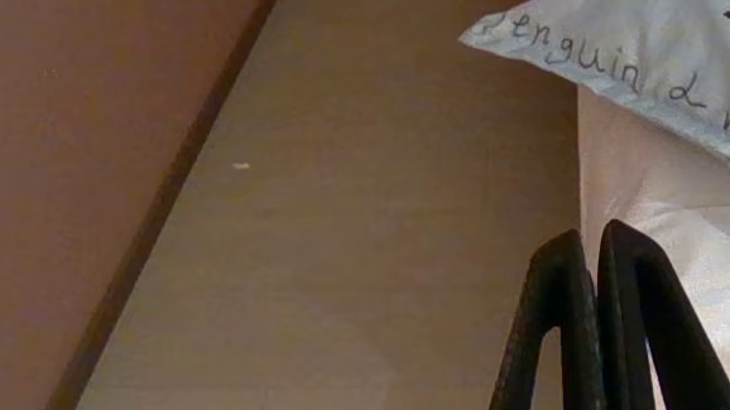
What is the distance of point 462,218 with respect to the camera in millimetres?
1389

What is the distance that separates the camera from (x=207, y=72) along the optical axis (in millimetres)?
1714

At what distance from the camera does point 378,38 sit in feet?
6.107

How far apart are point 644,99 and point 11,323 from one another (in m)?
0.902

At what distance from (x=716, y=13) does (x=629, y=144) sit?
0.135m

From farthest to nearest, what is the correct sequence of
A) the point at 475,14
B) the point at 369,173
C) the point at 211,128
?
the point at 475,14, the point at 211,128, the point at 369,173

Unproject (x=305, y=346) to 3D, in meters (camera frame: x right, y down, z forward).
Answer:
(-0.083, 0.211, 1.241)

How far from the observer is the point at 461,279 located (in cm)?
128.8

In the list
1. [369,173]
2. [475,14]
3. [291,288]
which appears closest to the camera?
[291,288]

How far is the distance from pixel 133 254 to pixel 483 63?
79.5cm

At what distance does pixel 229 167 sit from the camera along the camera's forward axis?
159.4 centimetres

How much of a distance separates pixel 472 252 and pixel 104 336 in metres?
0.572

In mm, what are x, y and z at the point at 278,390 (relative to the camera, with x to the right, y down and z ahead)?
(-117, 264, 1185)

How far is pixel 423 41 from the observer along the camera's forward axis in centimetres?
182.7

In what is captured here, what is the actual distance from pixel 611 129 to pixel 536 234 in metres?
0.749

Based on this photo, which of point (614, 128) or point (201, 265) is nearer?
point (614, 128)

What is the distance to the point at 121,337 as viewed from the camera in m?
1.318

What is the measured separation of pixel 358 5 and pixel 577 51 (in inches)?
59.31

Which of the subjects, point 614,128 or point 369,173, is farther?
point 369,173

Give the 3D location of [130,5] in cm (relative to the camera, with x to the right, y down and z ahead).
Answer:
(-35.9, -31.2, 144.1)

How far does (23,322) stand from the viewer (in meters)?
1.143

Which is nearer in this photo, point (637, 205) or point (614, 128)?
point (637, 205)

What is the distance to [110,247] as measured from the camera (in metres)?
1.355
